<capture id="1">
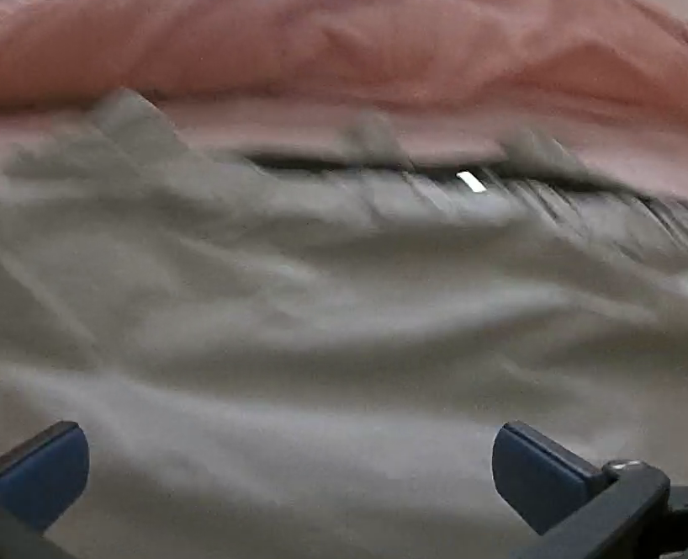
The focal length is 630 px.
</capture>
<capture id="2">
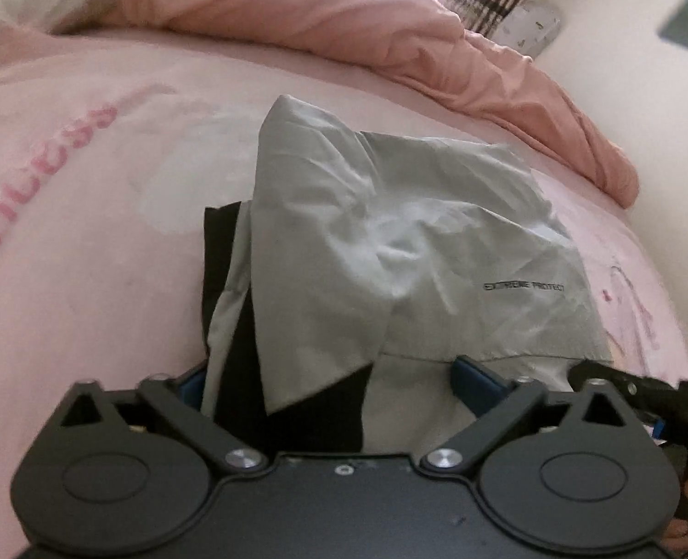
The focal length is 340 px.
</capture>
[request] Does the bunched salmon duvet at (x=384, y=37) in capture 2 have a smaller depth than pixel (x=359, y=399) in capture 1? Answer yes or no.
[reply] No
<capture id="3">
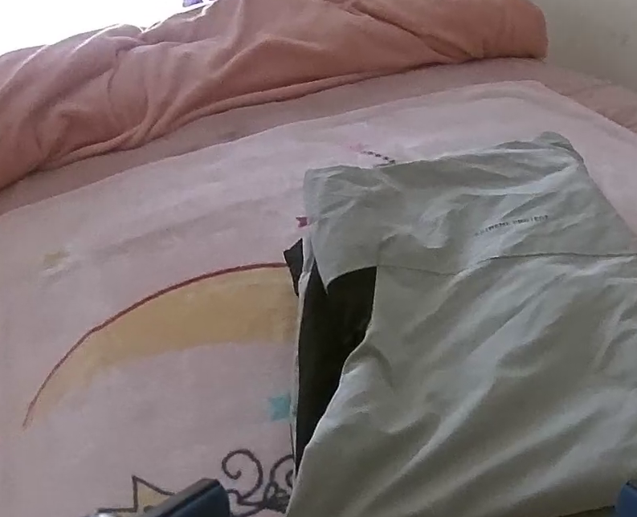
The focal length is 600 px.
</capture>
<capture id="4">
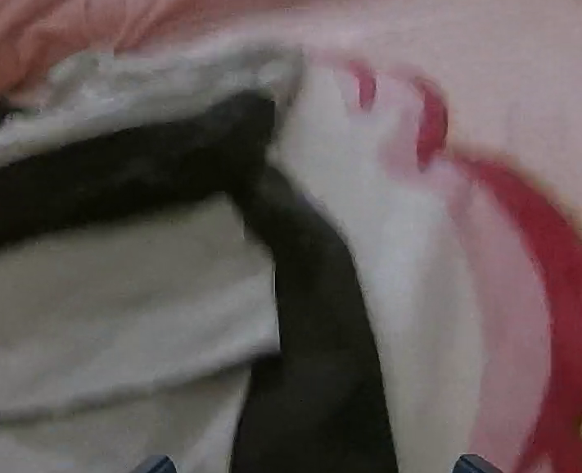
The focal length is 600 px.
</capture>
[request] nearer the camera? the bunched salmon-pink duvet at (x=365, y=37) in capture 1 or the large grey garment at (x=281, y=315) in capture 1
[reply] The large grey garment
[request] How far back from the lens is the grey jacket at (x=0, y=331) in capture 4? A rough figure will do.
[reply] About 312 millimetres
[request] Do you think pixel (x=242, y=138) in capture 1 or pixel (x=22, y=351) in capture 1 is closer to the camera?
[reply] Pixel (x=22, y=351) in capture 1
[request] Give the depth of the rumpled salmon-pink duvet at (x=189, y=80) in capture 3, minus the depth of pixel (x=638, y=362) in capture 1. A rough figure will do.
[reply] 681 millimetres
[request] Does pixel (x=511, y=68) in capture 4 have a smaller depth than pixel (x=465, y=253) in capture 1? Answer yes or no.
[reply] No
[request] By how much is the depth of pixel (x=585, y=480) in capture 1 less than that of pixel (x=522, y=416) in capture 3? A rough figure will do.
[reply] 210 millimetres
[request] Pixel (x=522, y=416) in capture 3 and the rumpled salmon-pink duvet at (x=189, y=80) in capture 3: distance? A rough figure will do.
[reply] About 800 millimetres
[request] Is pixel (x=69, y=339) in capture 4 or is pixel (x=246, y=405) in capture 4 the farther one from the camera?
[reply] Pixel (x=69, y=339) in capture 4
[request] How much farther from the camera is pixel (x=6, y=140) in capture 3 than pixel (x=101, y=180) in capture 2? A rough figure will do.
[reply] 611 millimetres
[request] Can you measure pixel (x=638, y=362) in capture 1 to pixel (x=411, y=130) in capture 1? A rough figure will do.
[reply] About 397 millimetres
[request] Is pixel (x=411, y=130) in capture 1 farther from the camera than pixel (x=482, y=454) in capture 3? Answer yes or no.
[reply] Yes
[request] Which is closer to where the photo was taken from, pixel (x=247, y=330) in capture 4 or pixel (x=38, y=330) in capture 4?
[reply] Pixel (x=247, y=330) in capture 4
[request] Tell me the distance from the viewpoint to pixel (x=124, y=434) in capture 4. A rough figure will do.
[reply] About 239 millimetres
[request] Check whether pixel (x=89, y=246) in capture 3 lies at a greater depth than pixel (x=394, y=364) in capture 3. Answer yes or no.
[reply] Yes
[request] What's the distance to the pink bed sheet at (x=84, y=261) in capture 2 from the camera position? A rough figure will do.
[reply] About 161 millimetres
